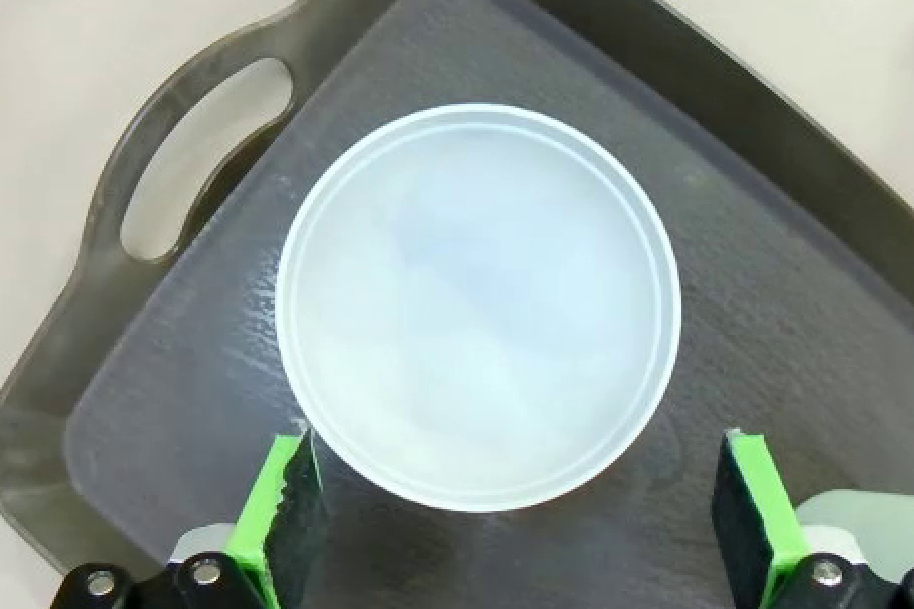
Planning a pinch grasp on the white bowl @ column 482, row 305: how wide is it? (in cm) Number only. 11.4
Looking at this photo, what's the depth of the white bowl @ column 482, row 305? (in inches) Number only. 9.5
